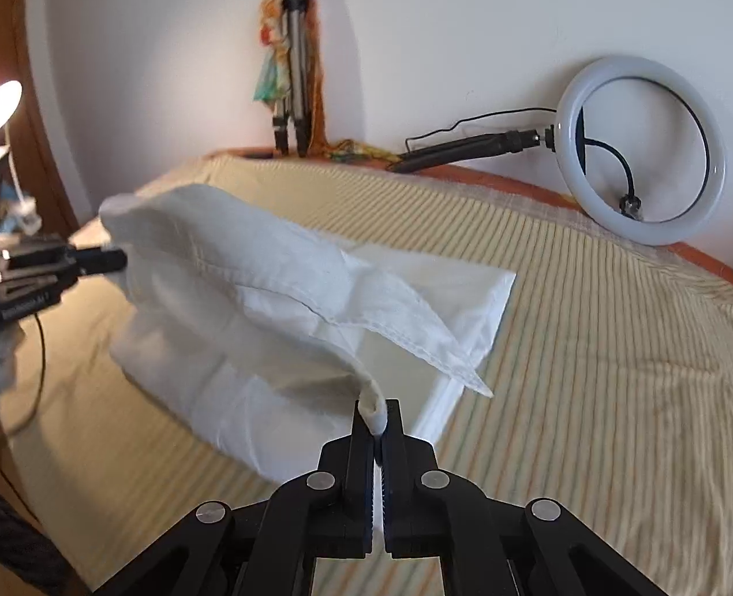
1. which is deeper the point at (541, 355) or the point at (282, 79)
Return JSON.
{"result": "point at (282, 79)"}
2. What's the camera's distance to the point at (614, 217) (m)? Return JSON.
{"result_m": 0.340}
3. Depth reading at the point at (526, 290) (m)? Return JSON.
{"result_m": 0.274}
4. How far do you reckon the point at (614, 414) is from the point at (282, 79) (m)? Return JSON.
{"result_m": 0.580}
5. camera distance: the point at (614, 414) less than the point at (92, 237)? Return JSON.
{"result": true}
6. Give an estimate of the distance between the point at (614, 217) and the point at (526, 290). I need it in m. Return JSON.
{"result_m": 0.201}
